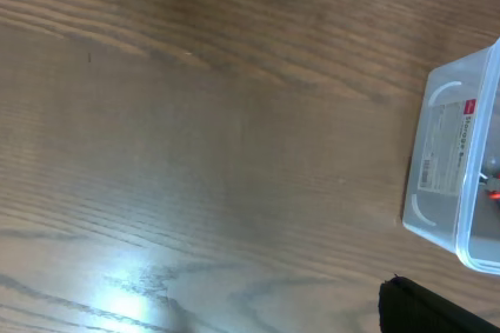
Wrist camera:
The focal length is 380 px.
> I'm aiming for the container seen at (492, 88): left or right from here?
Right
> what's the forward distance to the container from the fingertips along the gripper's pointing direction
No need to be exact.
About 22 centimeters
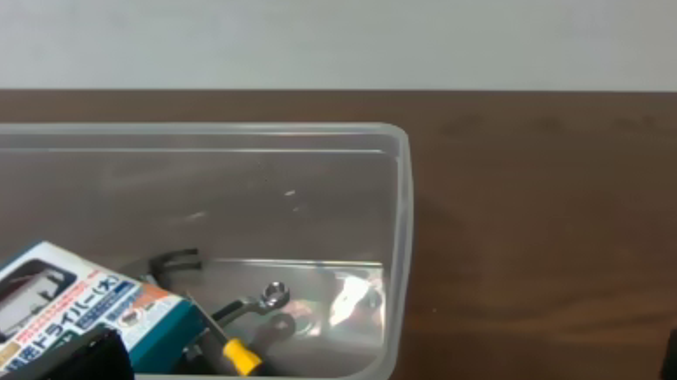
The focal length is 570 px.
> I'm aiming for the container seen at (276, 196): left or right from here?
Left
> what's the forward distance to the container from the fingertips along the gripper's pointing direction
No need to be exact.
About 25 centimeters
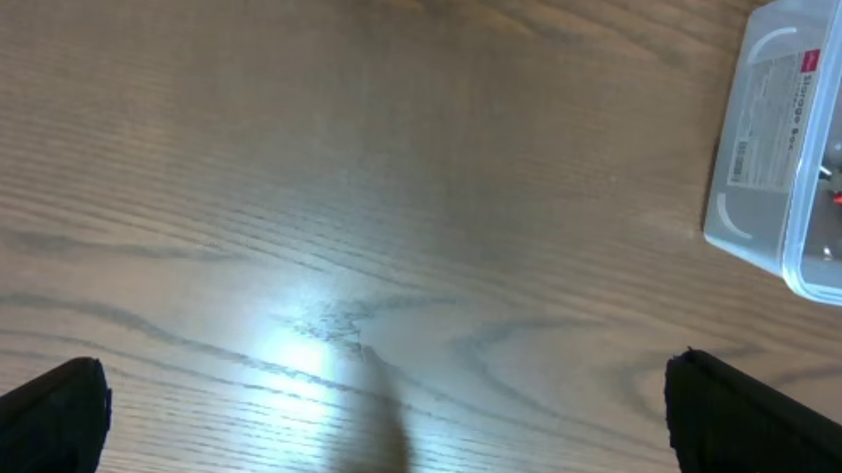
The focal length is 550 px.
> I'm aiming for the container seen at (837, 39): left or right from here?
Right
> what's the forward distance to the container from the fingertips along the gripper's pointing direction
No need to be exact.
About 22 centimeters
